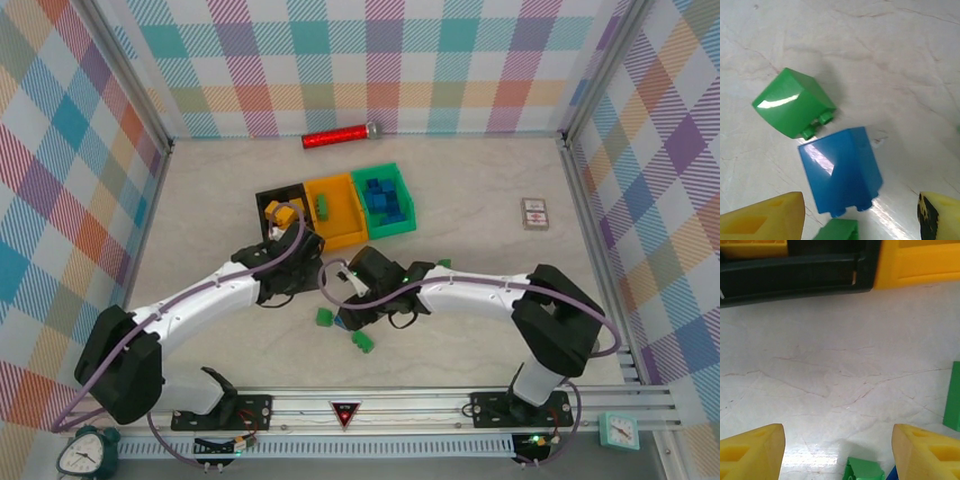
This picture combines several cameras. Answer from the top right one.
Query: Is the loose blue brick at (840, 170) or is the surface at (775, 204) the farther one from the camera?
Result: The loose blue brick at (840, 170)
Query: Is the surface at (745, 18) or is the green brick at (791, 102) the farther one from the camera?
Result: The surface at (745, 18)
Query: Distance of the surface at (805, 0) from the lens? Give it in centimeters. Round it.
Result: 15 centimeters
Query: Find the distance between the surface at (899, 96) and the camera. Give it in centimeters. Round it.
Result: 13 centimeters
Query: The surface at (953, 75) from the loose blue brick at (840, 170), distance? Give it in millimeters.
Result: 83 millimeters
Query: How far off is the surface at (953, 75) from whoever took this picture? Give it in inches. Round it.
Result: 5 inches
